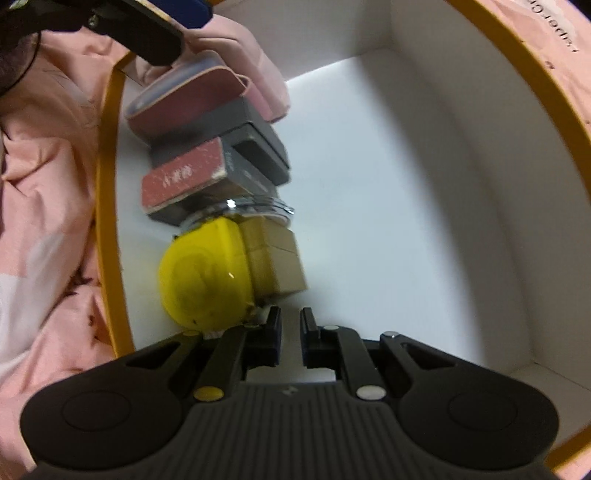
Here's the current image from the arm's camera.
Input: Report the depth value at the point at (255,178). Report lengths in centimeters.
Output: 15.8
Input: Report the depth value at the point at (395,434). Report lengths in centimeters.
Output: 4.0
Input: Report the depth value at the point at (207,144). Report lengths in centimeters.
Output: 13.1
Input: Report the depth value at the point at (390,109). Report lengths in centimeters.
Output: 19.4
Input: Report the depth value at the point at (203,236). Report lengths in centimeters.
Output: 13.8
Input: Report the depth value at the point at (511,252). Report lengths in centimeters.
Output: 15.3
